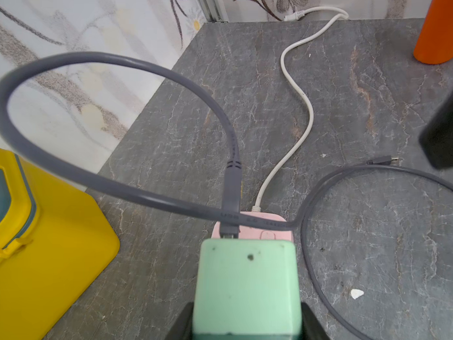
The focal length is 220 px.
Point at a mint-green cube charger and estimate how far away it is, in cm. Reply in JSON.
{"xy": [247, 323], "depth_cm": 7.4}
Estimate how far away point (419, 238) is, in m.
0.231
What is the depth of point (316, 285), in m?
0.236
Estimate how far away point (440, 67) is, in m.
0.310
